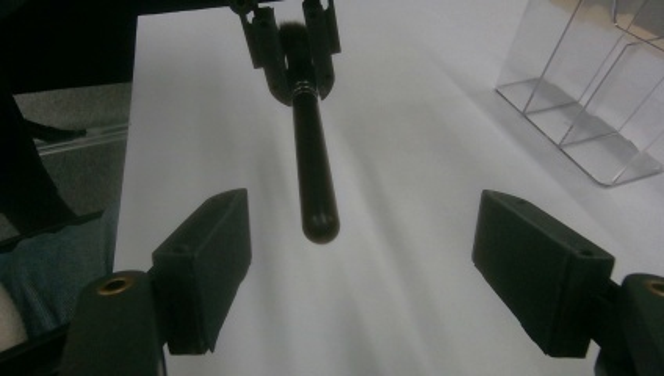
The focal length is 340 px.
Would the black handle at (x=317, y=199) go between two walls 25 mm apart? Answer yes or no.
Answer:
yes
